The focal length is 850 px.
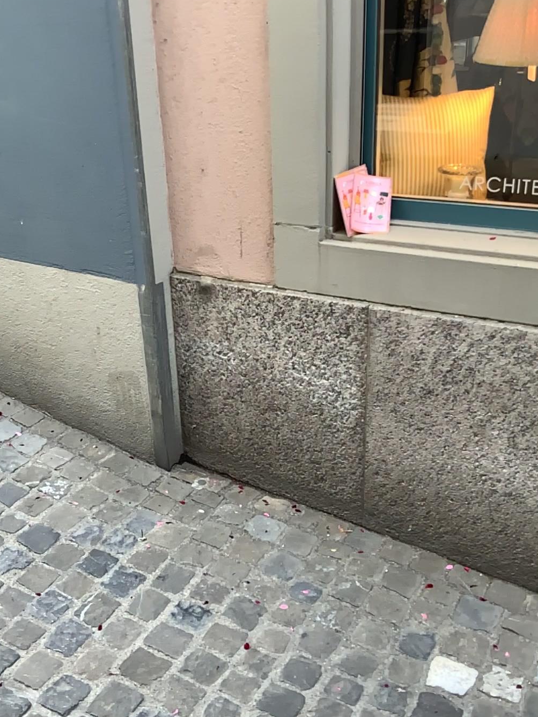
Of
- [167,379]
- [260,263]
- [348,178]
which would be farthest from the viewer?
[167,379]

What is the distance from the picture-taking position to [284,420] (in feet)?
7.97

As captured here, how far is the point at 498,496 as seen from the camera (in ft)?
7.14

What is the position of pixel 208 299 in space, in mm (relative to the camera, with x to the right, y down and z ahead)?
(-173, -167, 2426)

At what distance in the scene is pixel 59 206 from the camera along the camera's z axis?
2.46 meters

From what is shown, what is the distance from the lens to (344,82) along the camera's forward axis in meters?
2.07

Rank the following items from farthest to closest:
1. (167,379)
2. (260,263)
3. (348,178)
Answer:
(167,379) → (260,263) → (348,178)

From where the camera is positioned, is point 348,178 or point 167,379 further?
point 167,379

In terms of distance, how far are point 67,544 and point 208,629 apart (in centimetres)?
49

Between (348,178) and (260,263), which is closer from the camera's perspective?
(348,178)

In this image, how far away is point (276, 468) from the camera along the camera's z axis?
2.50 m

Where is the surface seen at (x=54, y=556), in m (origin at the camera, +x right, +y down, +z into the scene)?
(-0.57, 0.53, 2.24)

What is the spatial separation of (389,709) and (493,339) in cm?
88

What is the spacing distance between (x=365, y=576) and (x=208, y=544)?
434 millimetres

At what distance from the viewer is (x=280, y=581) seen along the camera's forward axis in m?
2.21

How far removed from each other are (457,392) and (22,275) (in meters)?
1.38

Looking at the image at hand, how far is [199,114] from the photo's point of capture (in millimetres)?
2223

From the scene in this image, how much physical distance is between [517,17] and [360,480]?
122 centimetres

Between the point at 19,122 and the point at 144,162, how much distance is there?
44cm

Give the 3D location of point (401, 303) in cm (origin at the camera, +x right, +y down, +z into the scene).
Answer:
(33, -13, 213)

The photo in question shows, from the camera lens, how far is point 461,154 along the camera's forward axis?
2.29 meters

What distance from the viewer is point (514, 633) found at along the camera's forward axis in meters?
2.07
